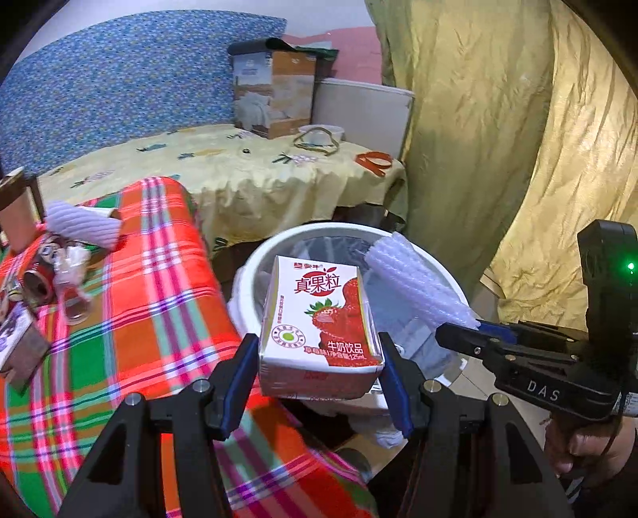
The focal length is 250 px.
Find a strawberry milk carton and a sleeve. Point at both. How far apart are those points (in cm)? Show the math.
Strawberry milk carton: pixel (319, 318), depth: about 10.7 cm
Sleeve: pixel (414, 283), depth: about 17.4 cm
Difference in the image plane: about 7.4 cm
Depth difference = 17.4 - 10.7 = 6.7 cm
Straight-line distance = sqrt(difference in the image plane^2 + depth difference^2) = sqrt(7.4^2 + 6.7^2) = 10.0 cm
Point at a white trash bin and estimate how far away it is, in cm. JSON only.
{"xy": [255, 262], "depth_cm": 23.7}
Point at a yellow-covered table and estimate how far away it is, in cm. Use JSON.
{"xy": [247, 171], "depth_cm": 63.2}
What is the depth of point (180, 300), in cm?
19.0
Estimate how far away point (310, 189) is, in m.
0.71
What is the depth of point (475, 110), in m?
0.58
